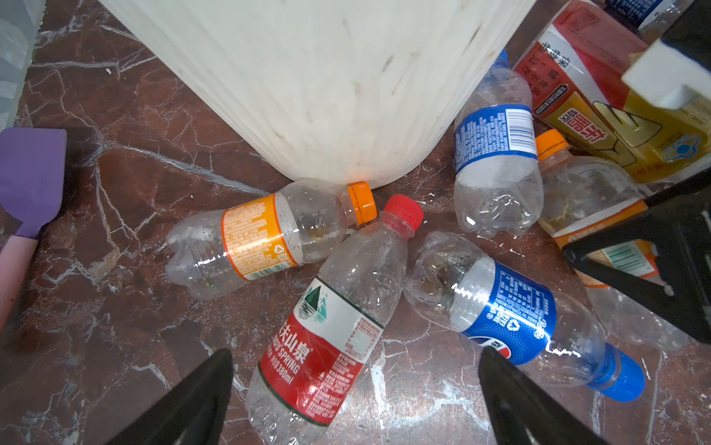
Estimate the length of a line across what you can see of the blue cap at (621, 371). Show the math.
Real span ≈ 2.9 cm
Opposite edges: (609, 397), (629, 357)
Span in pixels = √((629 - 609)² + (397 - 357)²) = 45 px
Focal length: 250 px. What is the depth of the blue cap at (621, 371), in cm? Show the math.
Distance from the camera = focal length × real span / span in pixels = 250 × 2.9 / 45 = 16.1 cm
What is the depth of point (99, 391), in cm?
21.5
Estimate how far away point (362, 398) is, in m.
0.206
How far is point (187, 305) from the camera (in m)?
0.226
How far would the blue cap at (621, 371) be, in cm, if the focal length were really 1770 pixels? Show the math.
Distance from the camera = focal length × real span / span in pixels = 1770 × 2.9 / 45 = 114.1 cm
